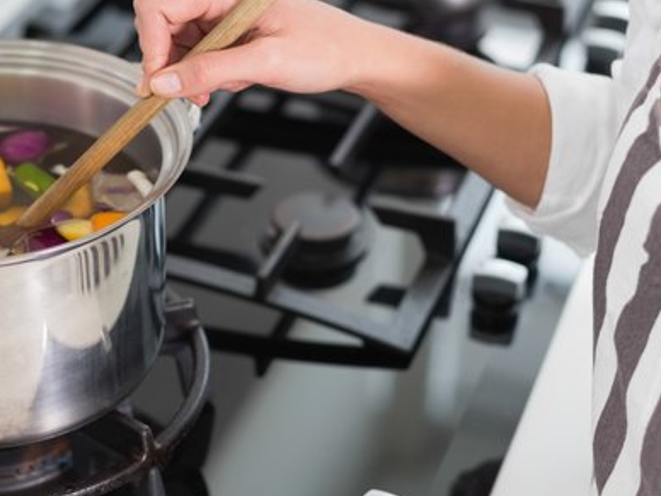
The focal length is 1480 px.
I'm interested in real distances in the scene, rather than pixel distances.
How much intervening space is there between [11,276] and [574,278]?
0.51 metres

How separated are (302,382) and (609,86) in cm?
30

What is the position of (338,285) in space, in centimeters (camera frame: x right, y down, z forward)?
(1, 3, 114)

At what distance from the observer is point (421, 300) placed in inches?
43.5

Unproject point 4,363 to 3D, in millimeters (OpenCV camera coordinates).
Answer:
(-186, 66, 837)

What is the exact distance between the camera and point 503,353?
1.09m

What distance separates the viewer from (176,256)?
1149 millimetres

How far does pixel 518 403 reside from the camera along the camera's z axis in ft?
3.43

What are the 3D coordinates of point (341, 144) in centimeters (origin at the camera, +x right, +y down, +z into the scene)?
(1, -9, 125)

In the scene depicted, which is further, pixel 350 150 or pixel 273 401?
pixel 350 150

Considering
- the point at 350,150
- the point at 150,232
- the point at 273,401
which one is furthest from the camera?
the point at 350,150

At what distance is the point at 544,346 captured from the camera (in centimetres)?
109

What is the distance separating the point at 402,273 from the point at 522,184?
0.13 m

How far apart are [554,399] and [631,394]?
0.67 feet

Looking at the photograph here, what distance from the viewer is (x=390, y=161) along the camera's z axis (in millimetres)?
1274

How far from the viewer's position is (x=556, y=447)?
1.00 meters

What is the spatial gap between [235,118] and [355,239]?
23 centimetres

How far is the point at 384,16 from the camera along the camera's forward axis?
139 centimetres

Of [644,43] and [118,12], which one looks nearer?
[644,43]

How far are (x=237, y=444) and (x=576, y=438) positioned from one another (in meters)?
0.23

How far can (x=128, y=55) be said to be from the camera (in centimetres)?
133

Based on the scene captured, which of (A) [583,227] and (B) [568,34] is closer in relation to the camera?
(A) [583,227]

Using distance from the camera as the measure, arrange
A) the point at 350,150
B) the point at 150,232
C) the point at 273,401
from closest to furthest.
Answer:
the point at 150,232
the point at 273,401
the point at 350,150
